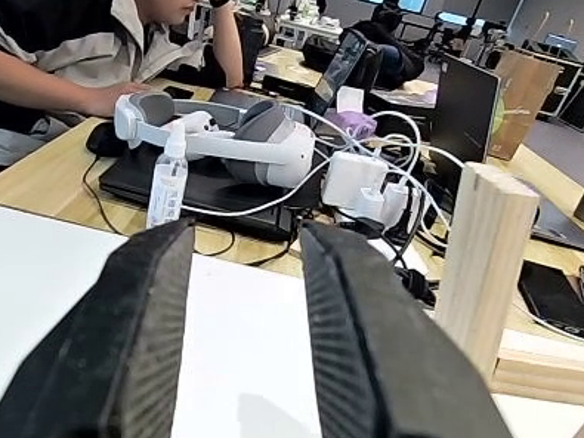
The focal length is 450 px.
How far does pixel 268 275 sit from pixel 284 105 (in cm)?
28.1

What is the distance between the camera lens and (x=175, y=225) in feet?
0.29

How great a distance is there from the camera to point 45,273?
1.346 ft

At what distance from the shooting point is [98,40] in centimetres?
86.9

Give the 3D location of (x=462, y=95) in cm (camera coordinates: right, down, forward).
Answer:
(33.0, -24.2, 91.8)

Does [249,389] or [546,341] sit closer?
[249,389]

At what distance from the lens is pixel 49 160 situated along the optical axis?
24.55 inches

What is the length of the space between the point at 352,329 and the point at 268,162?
21.86 inches

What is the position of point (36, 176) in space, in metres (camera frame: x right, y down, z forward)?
(-0.343, -0.057, 0.572)

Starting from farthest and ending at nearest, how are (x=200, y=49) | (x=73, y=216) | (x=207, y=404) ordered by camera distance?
(x=200, y=49), (x=73, y=216), (x=207, y=404)

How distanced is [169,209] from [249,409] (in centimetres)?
25.1

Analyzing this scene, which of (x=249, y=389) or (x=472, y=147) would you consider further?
(x=472, y=147)

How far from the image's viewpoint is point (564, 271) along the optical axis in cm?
75.1

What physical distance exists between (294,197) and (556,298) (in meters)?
0.38

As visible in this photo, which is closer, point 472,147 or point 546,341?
point 546,341

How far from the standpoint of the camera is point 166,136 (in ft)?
1.93

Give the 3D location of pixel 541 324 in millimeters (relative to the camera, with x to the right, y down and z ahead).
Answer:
(306, 131, 588)

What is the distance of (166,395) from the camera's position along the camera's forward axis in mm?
69

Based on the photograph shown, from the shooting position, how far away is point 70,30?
82.3cm

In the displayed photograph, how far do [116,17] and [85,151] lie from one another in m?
0.35

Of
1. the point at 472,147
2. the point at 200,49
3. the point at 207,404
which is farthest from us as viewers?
the point at 200,49

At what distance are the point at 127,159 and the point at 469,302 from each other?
1.793 feet

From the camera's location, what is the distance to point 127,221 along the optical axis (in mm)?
539
